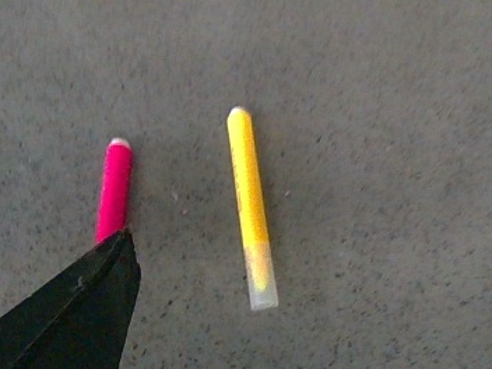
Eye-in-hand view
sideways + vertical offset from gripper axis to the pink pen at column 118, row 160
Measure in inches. 5.3 inches to the left, 5.3 inches down
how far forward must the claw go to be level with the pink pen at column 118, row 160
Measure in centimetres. 23.0 centimetres
